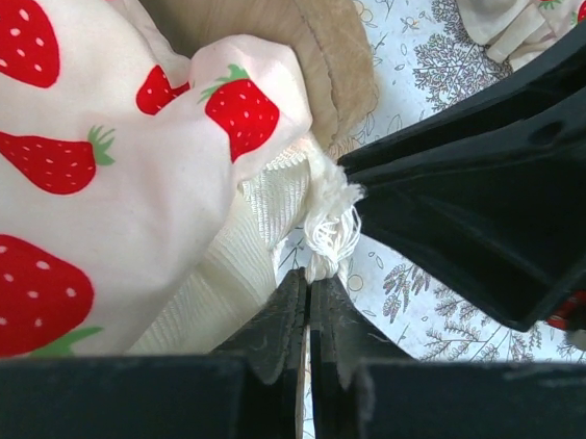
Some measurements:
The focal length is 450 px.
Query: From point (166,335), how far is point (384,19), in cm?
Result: Approx. 24.2 cm
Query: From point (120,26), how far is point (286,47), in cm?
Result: Approx. 3.8 cm
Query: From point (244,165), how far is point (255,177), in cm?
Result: Approx. 0.8 cm
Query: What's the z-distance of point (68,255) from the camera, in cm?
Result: Approx. 7.4 cm
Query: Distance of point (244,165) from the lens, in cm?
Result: Approx. 9.0 cm
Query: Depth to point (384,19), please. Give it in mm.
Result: Approx. 267 mm
